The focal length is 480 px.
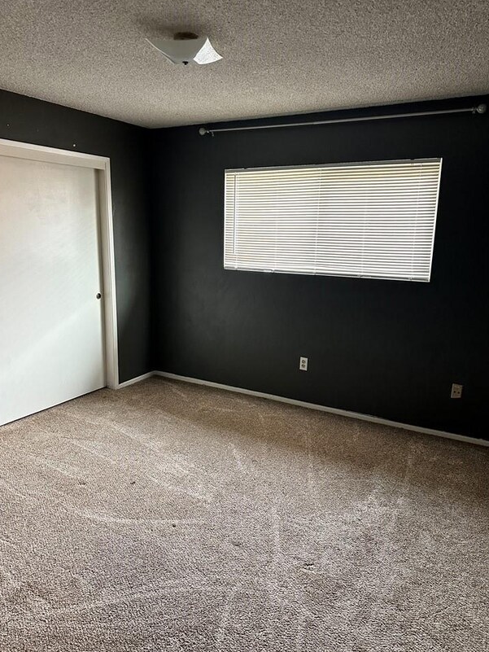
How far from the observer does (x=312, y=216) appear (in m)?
3.80

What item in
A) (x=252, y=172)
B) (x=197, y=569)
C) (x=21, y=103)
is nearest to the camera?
(x=197, y=569)

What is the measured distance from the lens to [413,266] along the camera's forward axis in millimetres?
3464

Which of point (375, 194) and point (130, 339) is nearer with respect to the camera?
point (375, 194)

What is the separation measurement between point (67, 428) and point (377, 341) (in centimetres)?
246

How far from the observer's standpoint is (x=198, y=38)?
2.07 metres

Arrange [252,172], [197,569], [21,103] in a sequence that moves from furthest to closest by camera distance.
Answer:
[252,172] > [21,103] > [197,569]

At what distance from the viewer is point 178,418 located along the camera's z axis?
3.82 m

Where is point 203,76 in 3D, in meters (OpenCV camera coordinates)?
(-0.24, -1.44, 2.77)

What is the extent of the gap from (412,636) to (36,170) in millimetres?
3657

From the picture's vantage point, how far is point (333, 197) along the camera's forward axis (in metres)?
3.69

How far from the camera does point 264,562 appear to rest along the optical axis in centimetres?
222

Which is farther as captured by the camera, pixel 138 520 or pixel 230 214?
pixel 230 214

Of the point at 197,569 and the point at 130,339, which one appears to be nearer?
the point at 197,569

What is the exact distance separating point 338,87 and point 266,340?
208 centimetres

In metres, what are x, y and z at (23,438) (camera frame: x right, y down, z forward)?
(-1.58, 0.80, 3.38)

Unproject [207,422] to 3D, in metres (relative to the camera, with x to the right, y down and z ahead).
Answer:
(-0.29, 0.76, 3.76)

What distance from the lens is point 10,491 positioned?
2.74m

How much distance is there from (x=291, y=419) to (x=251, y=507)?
1264mm

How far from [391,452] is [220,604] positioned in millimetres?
1765

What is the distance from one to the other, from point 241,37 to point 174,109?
63.3 inches

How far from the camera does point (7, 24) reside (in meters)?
2.04

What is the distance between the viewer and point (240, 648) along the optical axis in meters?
1.77
